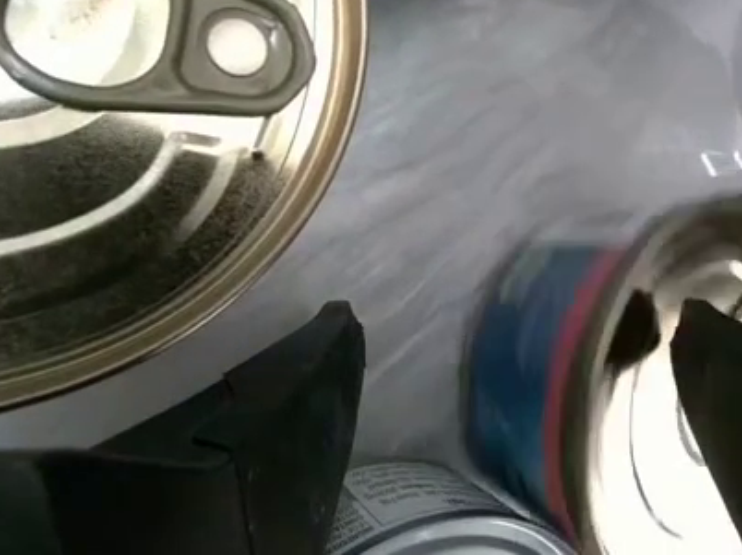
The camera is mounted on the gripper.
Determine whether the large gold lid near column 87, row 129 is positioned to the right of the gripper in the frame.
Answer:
nope
